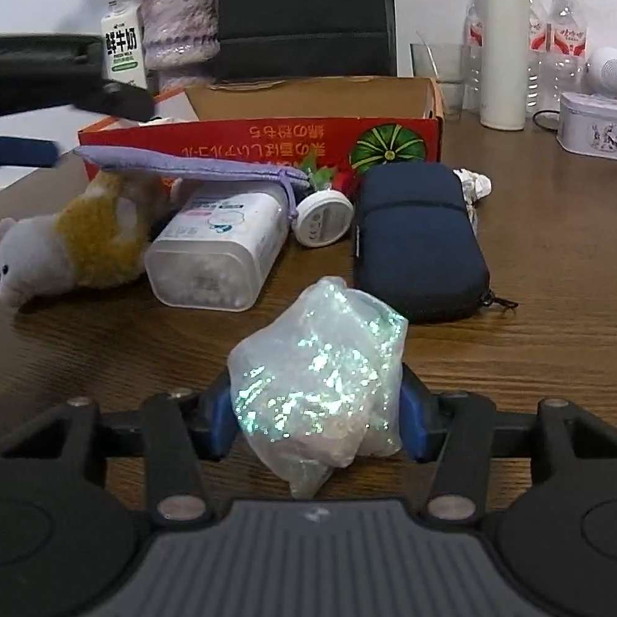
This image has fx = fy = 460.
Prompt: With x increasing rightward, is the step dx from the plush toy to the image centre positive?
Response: Yes

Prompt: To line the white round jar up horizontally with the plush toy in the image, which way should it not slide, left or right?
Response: Right

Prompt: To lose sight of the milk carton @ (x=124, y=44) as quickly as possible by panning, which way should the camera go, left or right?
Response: Right

